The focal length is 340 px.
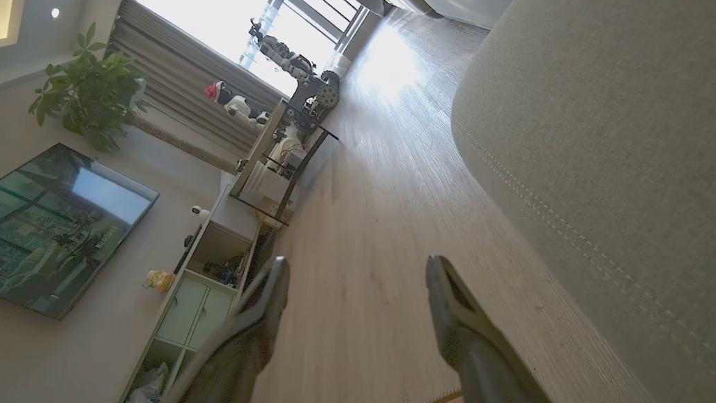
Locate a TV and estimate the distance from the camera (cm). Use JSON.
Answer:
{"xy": [28, 233], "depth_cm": 179.1}

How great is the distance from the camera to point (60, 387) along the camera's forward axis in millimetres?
1450

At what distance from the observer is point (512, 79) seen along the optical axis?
0.316m

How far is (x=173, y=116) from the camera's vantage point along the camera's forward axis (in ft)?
12.035

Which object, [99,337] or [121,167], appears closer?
[99,337]

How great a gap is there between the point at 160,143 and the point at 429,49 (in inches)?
100.46

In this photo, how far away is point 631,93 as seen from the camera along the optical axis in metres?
0.197

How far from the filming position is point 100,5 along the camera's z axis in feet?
10.575

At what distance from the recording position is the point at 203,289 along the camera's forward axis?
6.176 feet

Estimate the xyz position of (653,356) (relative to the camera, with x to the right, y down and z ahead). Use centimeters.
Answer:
(13.8, 7.2, 15.7)

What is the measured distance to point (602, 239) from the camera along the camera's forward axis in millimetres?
188

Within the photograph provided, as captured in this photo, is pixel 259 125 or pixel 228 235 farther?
pixel 259 125

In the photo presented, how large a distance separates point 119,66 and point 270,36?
49.97 inches

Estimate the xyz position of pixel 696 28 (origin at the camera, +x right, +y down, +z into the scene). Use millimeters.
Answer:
(175, -90, 176)

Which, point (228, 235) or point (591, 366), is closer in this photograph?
point (591, 366)

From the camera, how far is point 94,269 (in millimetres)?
1860

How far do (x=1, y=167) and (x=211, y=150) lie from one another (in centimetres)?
142.7

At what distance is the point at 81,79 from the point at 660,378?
345.5 centimetres
